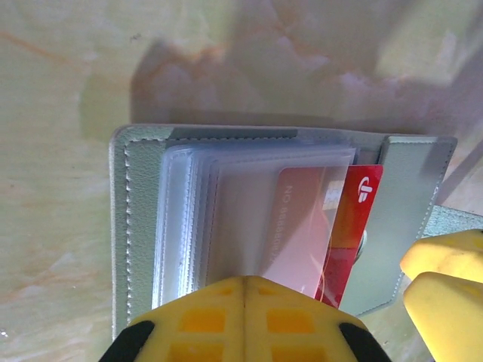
Should the end effector go left or right so it's aligned with the red credit card at (363, 179)? Format: JSON -> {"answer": "right"}
Work out how far the card holder at (415, 161) is from the camera's viewpoint. I need it in mm. Format: JSON -> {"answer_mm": 138}
Which way and how far, horizontally and vertically, to line the fingers up with the card holder at (415, 161), in mm? Format: JSON Positive means left and down. -> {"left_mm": -80, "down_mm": -13}
